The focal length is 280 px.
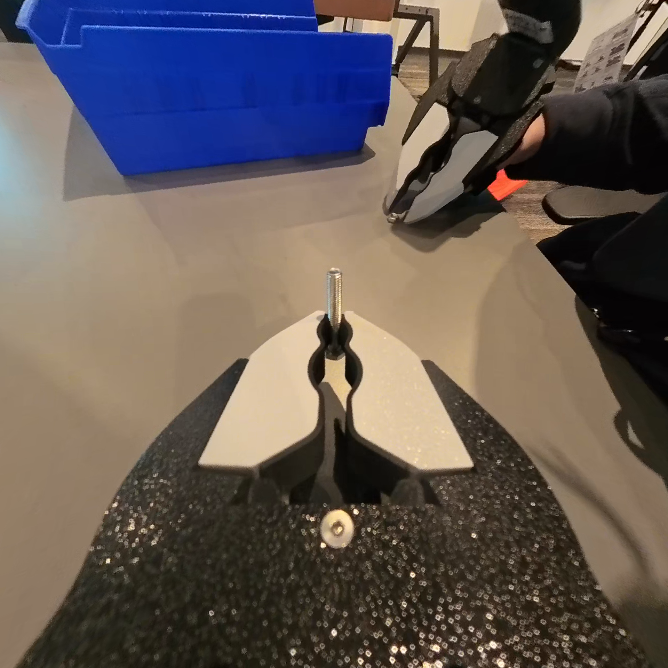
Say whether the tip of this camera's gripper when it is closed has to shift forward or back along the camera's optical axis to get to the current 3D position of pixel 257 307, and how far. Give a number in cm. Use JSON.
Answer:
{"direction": "forward", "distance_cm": 5.8}

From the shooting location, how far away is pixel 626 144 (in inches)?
10.59

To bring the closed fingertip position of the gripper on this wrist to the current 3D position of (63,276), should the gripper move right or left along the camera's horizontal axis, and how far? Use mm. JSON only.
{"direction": "left", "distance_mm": 194}

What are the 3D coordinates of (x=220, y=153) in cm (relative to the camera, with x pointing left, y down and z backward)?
(11.7, -18.6, -28.8)

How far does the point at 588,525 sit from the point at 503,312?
13.9 cm

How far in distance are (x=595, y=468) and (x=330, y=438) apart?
15.2cm

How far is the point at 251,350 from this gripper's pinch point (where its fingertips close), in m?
0.07

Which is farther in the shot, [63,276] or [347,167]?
[347,167]

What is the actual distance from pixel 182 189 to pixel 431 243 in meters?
0.24

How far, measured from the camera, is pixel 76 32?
286 mm

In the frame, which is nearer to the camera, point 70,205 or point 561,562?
point 561,562

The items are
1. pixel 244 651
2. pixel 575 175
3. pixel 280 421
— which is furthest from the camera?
pixel 575 175

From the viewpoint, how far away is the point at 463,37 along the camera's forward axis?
3.03m

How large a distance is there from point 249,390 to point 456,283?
20.6 centimetres

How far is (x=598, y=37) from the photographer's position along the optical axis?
172.2 cm

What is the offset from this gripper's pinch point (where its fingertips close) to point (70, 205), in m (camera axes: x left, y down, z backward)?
(0.230, -0.103, -0.100)

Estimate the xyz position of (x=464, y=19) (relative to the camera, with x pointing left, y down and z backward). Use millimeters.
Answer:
(-1353, -3269, -2911)

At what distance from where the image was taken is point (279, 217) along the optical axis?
26.1 centimetres

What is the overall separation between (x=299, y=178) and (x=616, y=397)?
1.078ft

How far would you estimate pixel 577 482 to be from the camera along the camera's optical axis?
0.15 meters

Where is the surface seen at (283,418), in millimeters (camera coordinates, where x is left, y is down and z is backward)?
(14, 23, -75)

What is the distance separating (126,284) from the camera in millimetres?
202

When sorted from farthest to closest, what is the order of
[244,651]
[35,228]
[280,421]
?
[35,228] > [280,421] > [244,651]

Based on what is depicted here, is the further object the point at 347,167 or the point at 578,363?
the point at 347,167

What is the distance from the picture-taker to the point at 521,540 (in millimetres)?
52

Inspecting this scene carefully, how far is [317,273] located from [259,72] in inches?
7.29

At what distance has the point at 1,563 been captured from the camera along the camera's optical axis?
0.12 m
